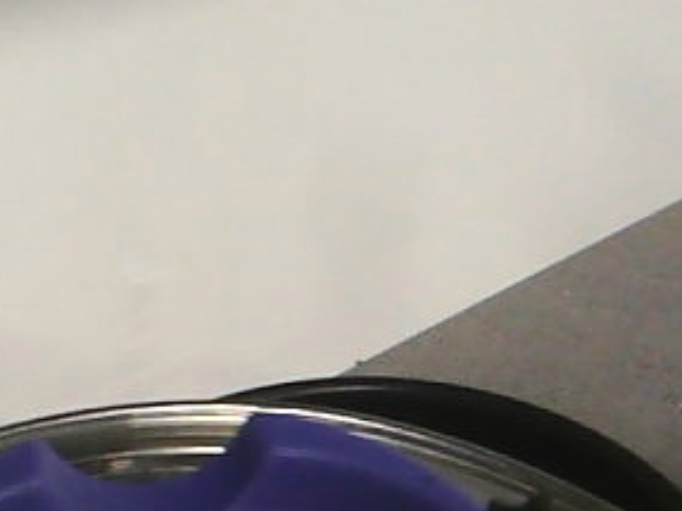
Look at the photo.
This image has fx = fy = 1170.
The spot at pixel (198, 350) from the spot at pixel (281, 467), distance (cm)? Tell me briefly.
About 45.8 centimeters, straight-line.

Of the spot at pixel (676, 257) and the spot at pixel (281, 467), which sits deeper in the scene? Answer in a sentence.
The spot at pixel (676, 257) is the farther one.

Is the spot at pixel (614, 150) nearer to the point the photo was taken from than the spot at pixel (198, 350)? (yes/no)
no

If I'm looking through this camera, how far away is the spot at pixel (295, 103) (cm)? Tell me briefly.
Maybe 56.5 centimeters.

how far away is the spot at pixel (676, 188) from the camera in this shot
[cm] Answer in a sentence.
I'd estimate 82.6 centimeters.

